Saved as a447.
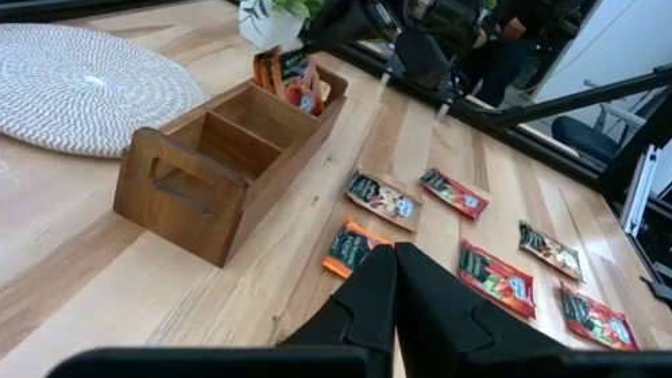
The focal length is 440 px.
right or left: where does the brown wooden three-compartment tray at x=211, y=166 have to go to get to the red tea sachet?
right
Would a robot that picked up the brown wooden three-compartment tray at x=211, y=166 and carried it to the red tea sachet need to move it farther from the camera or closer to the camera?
farther
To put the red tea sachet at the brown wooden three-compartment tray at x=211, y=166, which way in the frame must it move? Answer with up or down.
up
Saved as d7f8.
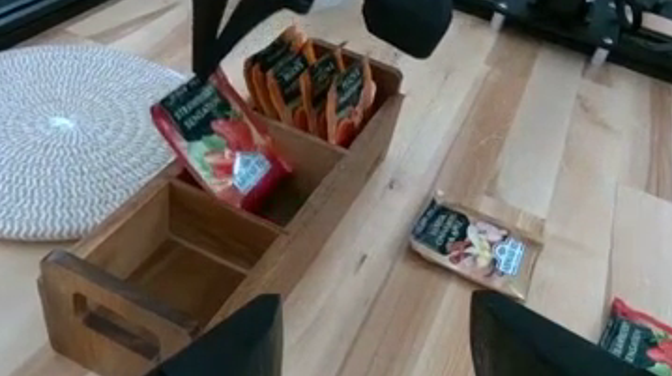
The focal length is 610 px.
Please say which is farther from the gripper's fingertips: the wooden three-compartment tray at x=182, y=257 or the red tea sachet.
the red tea sachet
